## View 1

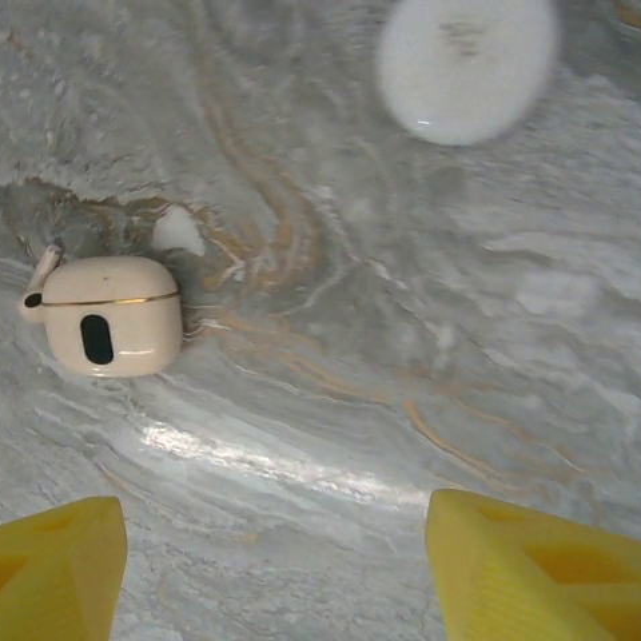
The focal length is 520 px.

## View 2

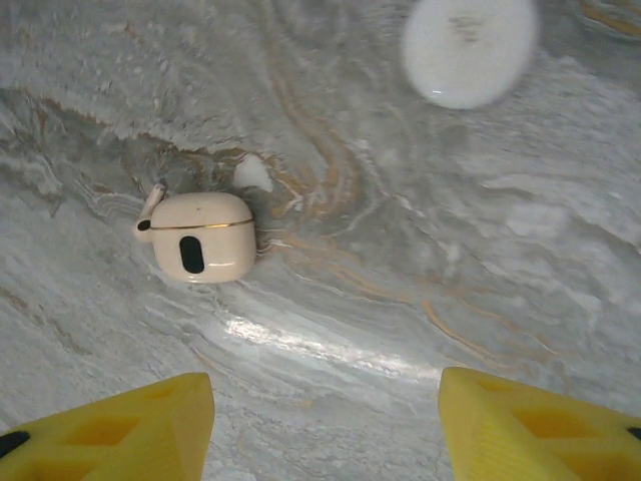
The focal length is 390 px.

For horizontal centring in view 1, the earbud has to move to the right.
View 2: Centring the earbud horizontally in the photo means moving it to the right.
